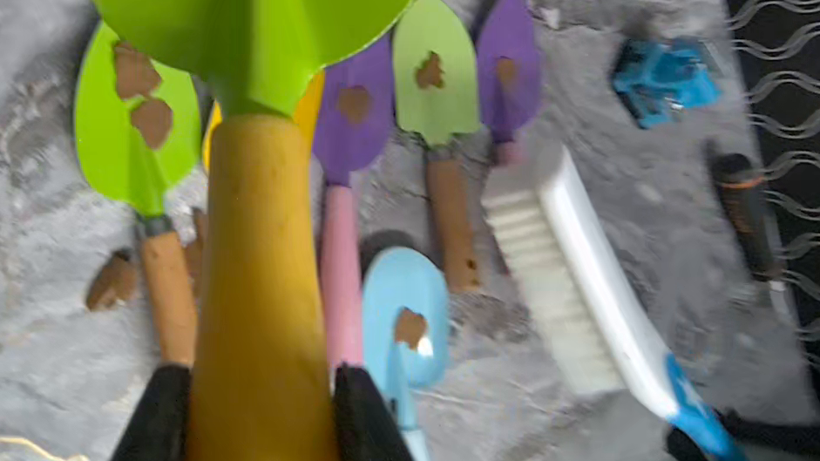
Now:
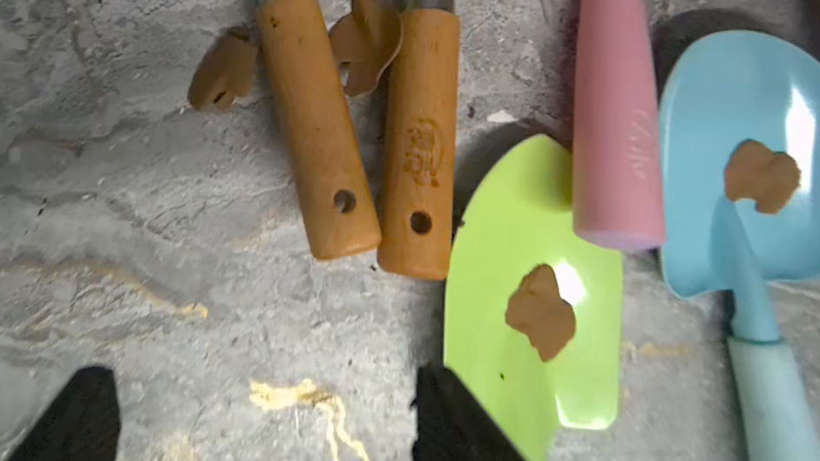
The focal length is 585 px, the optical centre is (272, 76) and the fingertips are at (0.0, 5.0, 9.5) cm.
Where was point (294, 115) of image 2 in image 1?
[164, 318]
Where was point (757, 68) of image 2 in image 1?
[407, 268]
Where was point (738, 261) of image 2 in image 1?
[398, 380]
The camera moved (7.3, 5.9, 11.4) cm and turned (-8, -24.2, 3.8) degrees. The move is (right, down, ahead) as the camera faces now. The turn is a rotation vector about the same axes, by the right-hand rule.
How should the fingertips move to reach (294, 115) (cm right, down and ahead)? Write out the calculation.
Same point in image 1: (164, 318)
Lens distortion: small
Without the rotation = (164, 318) rotated by (8, 24.2, -3.8) degrees = (428, 228)
Parallax in x = 428 - 294 = 134 px
Pixels from centre = 428 - 272 = 156 px
Depth = (focal length * move right - pixels from centre * move ahead) / parallax = (585 * 7.3 - 156 * 11.4) / 134 = (4270.5 - 1778.4) / 134 = 2492.1 / 134 = 18.6 cm
Right of the camera = (x - centre x) * depth / focal length = (294 - 272) * 18.6 / 585 = 0.7 cm
Down from the camera = (y - centre y) * depth / focal length = (115 - 76) * 18.6 / 585 = 1.2 cm
From the fingertips = (right, down, depth) - fingertips = (0.7, 1.2, 18.6) - (0.0, 5.0, 9.5) = (0.7, -3.8, 9.1) cm
Between the fingers? no
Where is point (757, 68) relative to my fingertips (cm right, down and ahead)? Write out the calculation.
Same point in image 1: (407, 268)
Lens distortion: small, but non-square pixels can throw off triangulation
Depth: about 20.6 cm
Right of the camera = (x - centre x) * depth / focal length = (757 - 272) * 20.6 / 585 = 17.1 cm
Down from the camera = (y - centre y) * depth / focal length = (68 - 76) * 20.6 / 585 = -0.3 cm
From the fingertips = (right, down, depth) - fingertips = (17.1, -0.3, 20.6) - (0.0, 5.0, 9.5) = (17.1, -5.3, 11.1) cm
Between the fingers? no
